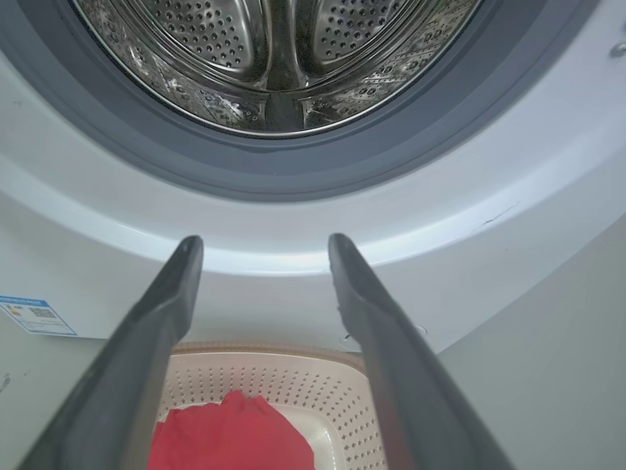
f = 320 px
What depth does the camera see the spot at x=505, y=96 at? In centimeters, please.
21.3 centimetres
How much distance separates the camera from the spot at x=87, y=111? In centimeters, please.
19.5 centimetres
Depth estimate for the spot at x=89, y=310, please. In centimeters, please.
36.0 centimetres
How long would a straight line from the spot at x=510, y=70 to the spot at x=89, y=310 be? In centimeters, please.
46.1 centimetres
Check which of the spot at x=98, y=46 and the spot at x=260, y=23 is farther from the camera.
the spot at x=260, y=23
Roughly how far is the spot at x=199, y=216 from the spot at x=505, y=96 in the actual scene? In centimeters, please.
24.3 centimetres
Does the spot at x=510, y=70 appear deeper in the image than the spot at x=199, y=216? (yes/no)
no
